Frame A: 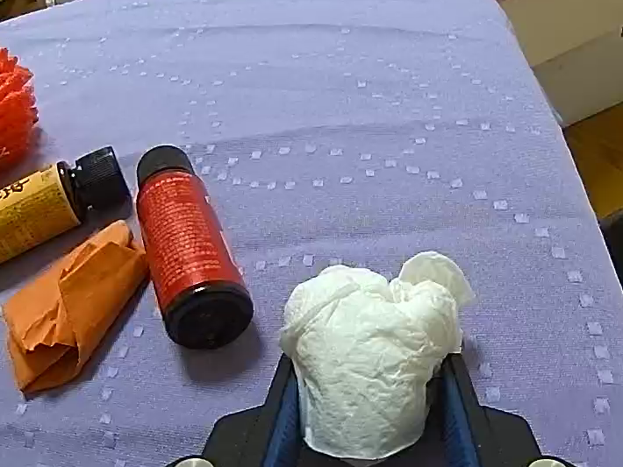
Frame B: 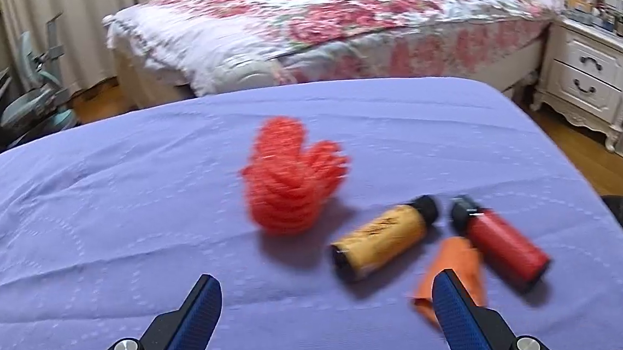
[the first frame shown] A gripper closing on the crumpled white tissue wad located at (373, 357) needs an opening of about 3.6 centimeters.
